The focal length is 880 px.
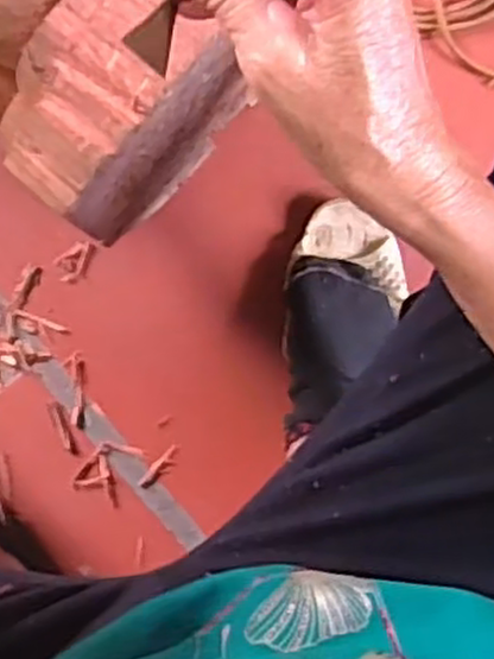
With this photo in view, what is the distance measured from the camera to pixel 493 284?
0.320 m

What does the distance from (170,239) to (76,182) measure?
0.291 meters

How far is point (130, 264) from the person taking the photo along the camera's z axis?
69.3 cm

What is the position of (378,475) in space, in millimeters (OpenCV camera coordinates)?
(66, 72, 445)

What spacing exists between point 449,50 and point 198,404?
0.352 metres

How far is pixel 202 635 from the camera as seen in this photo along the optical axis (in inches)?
15.49

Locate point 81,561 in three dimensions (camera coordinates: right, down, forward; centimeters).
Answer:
(-12.6, 17.5, 68.9)

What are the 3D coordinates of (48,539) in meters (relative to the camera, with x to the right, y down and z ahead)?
(-0.151, 0.159, 0.689)

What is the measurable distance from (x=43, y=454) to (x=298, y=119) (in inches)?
18.20

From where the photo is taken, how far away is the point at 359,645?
0.360 m

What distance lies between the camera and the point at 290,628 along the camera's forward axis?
14.71 inches

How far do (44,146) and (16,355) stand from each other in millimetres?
307

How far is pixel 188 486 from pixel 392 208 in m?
0.424

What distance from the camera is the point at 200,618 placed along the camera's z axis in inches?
15.68

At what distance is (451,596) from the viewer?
370 mm

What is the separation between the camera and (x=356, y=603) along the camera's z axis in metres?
0.376

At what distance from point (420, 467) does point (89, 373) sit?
0.329 m

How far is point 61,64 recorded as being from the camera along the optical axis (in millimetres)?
403
